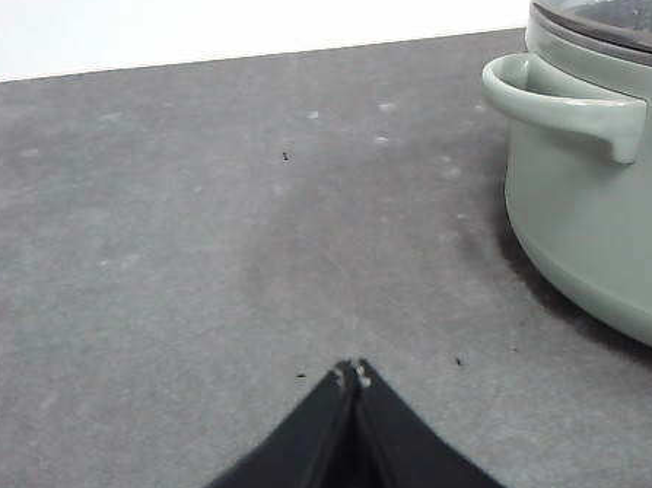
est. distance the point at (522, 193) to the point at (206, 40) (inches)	20.3
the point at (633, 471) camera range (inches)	9.6
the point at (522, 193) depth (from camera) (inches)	12.6
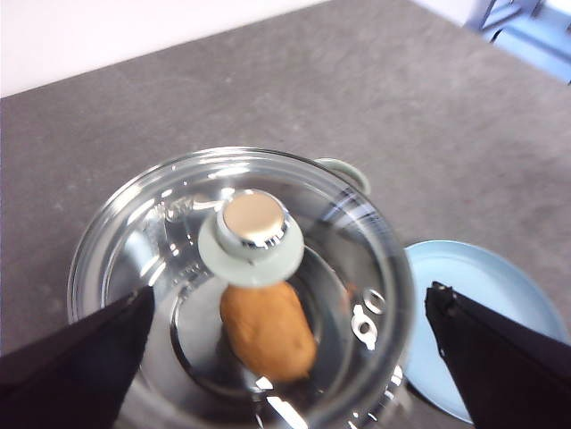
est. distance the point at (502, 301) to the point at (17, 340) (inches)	19.9
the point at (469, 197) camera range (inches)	22.4
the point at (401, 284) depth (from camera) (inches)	12.1
